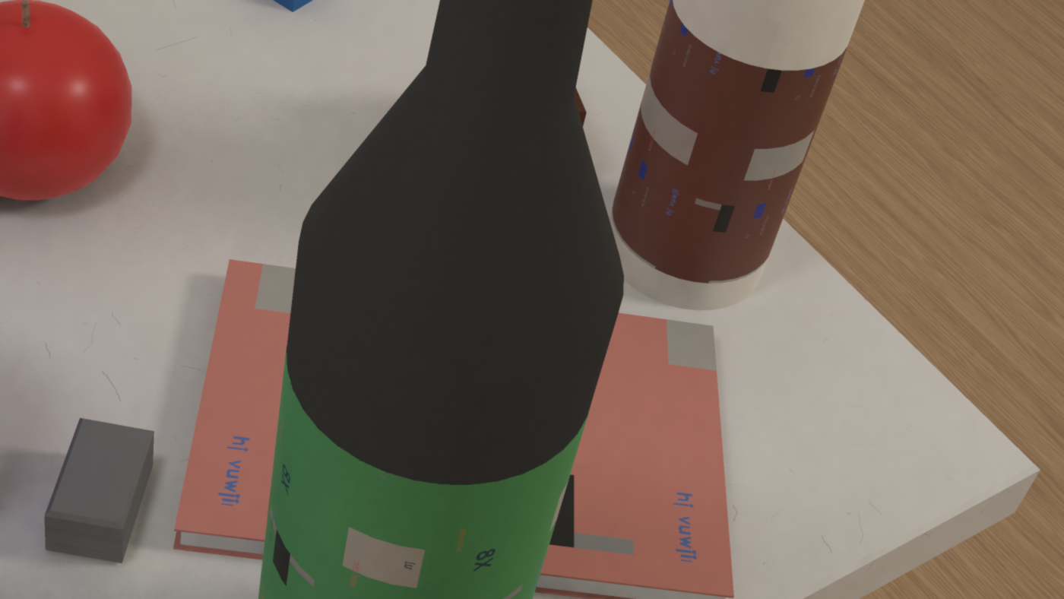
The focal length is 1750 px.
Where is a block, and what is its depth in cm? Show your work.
Pixel: (99, 490)
Edge pixels: (78, 555), (119, 425)
Size in the image = sqrt((119 - 78)**2 + (555 - 425)**2) = 136 px
Real size ~ 4.3 cm
Depth = focal length * real size / size in the image = 1750 * 4.3 / 136 = 55.3 cm
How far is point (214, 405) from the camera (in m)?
0.589
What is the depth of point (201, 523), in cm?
55.4
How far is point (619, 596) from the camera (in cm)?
57.4
